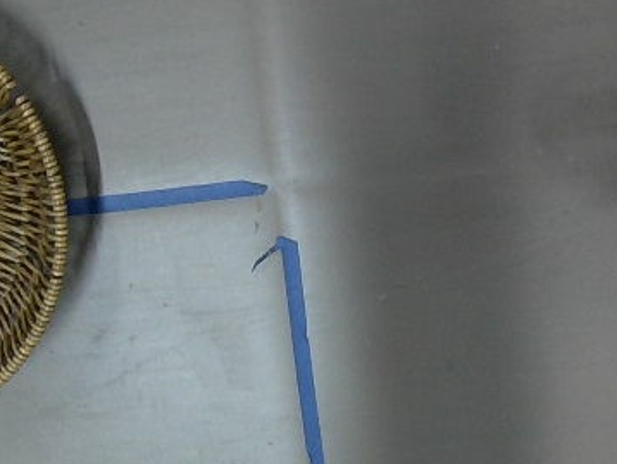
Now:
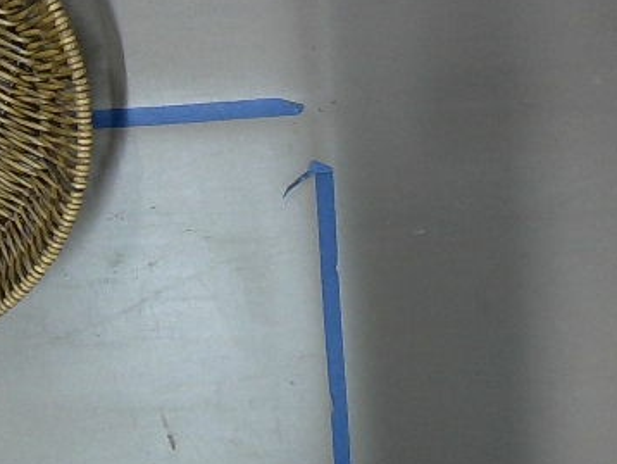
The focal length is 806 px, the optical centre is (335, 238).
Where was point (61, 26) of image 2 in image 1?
[35, 129]
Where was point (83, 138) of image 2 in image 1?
[60, 230]
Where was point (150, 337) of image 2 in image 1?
[134, 407]
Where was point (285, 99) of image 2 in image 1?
[249, 180]
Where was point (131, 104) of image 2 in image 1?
[106, 192]
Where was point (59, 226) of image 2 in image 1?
[41, 310]
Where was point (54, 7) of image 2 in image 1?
[28, 113]
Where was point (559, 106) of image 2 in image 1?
[506, 175]
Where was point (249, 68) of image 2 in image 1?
[213, 154]
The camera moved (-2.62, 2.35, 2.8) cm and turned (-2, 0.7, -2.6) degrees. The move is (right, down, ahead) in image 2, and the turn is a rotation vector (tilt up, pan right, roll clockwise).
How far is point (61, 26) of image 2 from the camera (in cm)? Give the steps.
In image 1: (35, 129)
Lens distortion: small
With the camera's turn undone = (35, 129) rotated by (2, -0.7, 2.6) degrees = (28, 86)
Parallax in y = 86 - 26 = 60 px
Pixels from centre = 86 - 238 = -152 px
Depth = (focal length * move down - pixels from centre * move ahead) / parallax = (806 * 2.35 - (-152) * 2.8) / 60 = (1894.1 - (-425.6)) / 60 = 2319.7 / 60 = 38.7 cm
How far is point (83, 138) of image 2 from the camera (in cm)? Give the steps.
In image 1: (60, 230)
Lens distortion: small
With the camera's turn undone = (60, 230) rotated by (2, -0.7, 2.6) degrees = (50, 189)
Parallax in y = 189 - 138 = 51 px
Pixels from centre = 189 - 238 = -49 px
Depth = (focal length * move down - pixels from centre * move ahead) / parallax = (806 * 2.35 - (-49) * 2.8) / 51 = (1894.1 - (-137.2)) / 51 = 2031.3 / 51 = 39.8 cm
